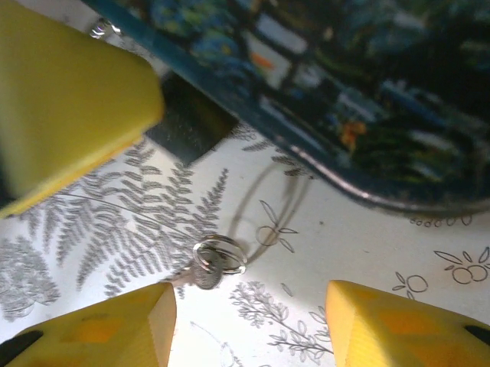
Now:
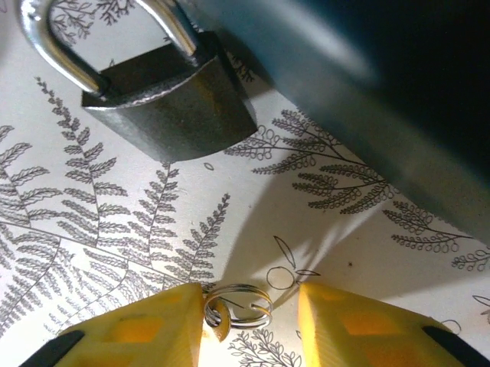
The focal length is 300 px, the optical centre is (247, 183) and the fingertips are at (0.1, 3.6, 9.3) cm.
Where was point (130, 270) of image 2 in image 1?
[162, 231]
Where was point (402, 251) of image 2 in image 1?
[364, 210]
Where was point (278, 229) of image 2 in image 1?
[263, 195]
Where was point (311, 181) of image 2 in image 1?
[285, 154]
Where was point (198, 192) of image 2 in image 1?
[206, 168]
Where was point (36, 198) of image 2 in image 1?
[107, 180]
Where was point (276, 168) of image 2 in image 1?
[259, 146]
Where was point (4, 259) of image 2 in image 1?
[87, 224]
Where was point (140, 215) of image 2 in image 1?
[169, 189]
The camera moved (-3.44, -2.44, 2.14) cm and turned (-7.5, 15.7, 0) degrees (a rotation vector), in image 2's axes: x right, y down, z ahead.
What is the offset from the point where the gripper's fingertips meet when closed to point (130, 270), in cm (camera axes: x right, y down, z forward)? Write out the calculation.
Same point in image 1: (162, 231)
Lens distortion: small
With the camera's turn undone = (162, 231) rotated by (7.5, -15.7, 0) degrees = (65, 195)
Shift in y = 195 - 270 = -75 px
Pixels from centre = 195 - 183 = 12 px
Depth = (focal length * move down - pixels from centre * move ahead) / shift = (300 * (-2.44) - 12 * 2.14) / (-75) = (-732 - 25.68) / (-75) = -757.68 / (-75) = 10.1 cm
Right of the camera = (x - centre x) * depth / focal length = (130 - 247) * 10.1 / 300 = -3.9 cm
Down from the camera = (y - centre y) * depth / focal length = (270 - 183) * 10.1 / 300 = 2.9 cm
From the fingertips = (right, down, depth) - fingertips = (-3.9, 2.9, 10.1) - (0.1, 3.6, 9.3) = (-4.0, -0.7, 0.8) cm
Is that point where the fingertips would close? maybe
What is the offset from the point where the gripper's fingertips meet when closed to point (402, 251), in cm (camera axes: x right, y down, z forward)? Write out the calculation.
Same point in image 1: (364, 210)
Lens distortion: small
With the camera's turn undone = (364, 210) rotated by (7.5, -15.7, 0) degrees = (276, 170)
Shift in x = 276 - 402 = -126 px
Pixels from centre = 276 - 247 = 29 px
Depth = (focal length * move right - pixels from centre * move ahead) / shift = (300 * (-3.44) - 29 * 2.14) / (-126) = (-1032 - 62.06) / (-126) = -1094.06 / (-126) = 8.7 cm
Right of the camera = (x - centre x) * depth / focal length = (402 - 247) * 8.7 / 300 = 4.5 cm
Down from the camera = (y - centre y) * depth / focal length = (251 - 183) * 8.7 / 300 = 2.0 cm
From the fingertips = (right, down, depth) - fingertips = (4.5, 2.0, 8.7) - (0.1, 3.6, 9.3) = (4.4, -1.6, -0.6) cm
Is that point where the fingertips would close? maybe
